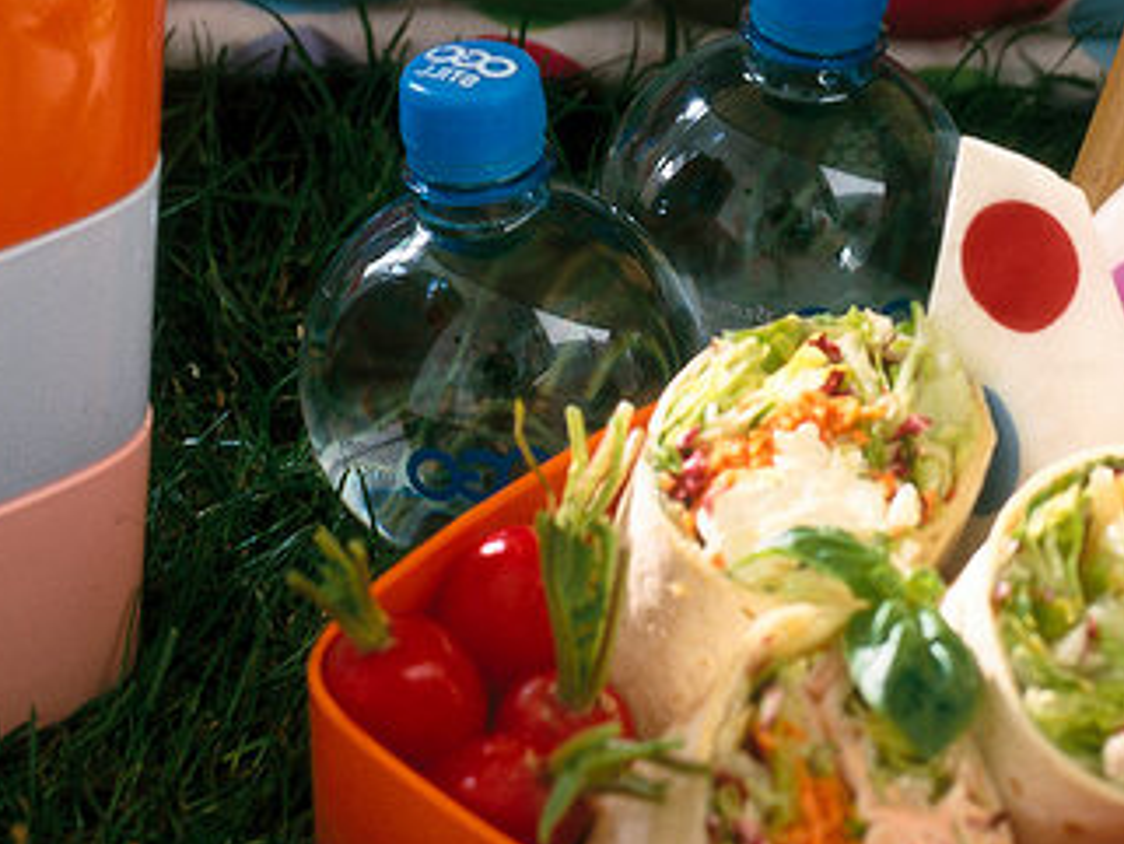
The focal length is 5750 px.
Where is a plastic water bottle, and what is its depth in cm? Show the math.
Pixel: (474, 306)
Opposite edges: (397, 551), (533, 61)
Apparent size = √((533 − 397)² + (551 − 61)²) = 509 px
Actual size ≈ 10.4 cm
Depth = focal length × actual size ÷ apparent size = 5750 × 10.4 ÷ 509 = 117.5 cm
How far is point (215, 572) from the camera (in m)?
1.177
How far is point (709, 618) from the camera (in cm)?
103.8
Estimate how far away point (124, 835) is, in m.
1.110
